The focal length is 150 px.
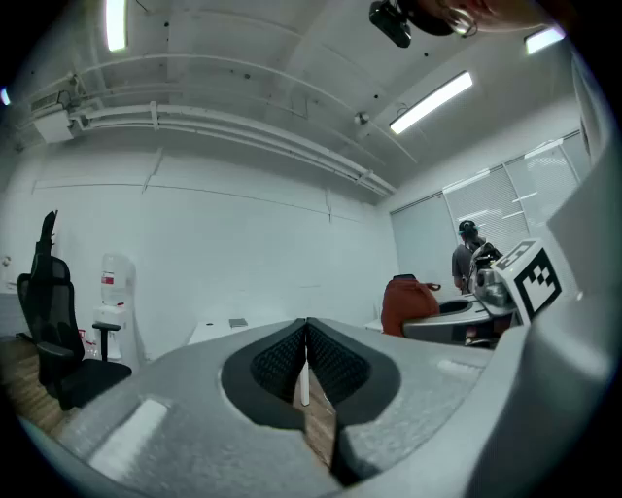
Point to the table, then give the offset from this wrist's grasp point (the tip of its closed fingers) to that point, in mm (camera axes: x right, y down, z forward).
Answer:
(219,332), offset (-702, 595, 811)

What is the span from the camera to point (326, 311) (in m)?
1.871

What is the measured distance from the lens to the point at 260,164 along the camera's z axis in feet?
6.262

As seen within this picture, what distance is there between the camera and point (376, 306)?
2.415 m

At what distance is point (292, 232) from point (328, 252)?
2.060ft

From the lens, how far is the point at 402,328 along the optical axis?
0.508 ft

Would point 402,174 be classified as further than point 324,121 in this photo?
Yes

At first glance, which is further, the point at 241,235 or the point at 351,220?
the point at 351,220

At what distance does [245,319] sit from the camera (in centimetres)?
135.0

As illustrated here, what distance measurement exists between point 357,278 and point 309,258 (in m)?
0.940

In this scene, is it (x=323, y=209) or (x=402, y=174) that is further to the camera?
(x=402, y=174)

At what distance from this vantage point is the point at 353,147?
2603 mm

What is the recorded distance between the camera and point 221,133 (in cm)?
128.8

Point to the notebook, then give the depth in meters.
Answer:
[238, 322], 1.196 meters

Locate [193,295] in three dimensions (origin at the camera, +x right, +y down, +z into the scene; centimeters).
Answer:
(-112.7, 46.7, 116.7)

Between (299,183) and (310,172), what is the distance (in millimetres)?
384

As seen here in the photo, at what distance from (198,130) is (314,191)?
1.803m

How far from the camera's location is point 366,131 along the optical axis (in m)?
2.341

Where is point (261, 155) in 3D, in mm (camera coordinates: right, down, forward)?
(-734, -1398, 1957)
